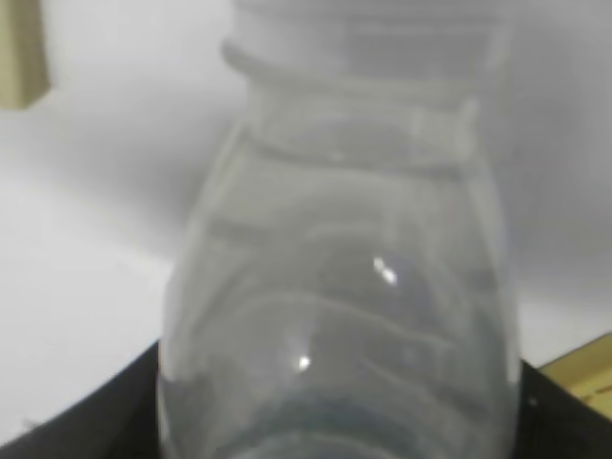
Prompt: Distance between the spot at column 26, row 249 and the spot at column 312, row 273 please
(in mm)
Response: About 84 millimeters, straight-line.

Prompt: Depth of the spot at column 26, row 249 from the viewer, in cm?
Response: 15.1 centimeters.

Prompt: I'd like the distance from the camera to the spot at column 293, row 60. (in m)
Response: 0.109 meters, roughly.

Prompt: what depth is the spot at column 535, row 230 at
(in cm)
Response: 13.2 centimeters or so.

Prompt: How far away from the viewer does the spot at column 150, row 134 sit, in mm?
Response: I'd say 125 millimeters.

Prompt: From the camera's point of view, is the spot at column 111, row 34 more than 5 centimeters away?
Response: Yes

